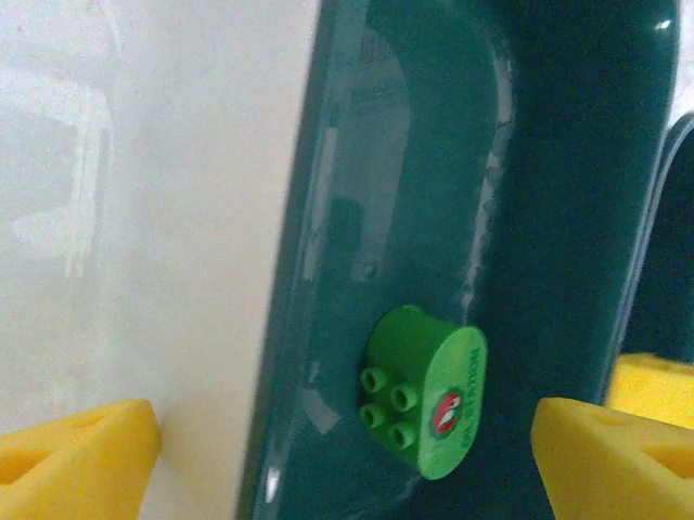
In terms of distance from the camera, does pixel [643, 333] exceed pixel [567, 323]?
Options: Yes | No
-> Yes
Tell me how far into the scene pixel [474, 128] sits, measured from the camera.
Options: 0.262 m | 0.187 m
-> 0.187 m
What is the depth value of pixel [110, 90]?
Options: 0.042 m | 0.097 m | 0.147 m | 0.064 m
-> 0.097 m
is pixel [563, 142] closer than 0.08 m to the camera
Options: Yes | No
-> No
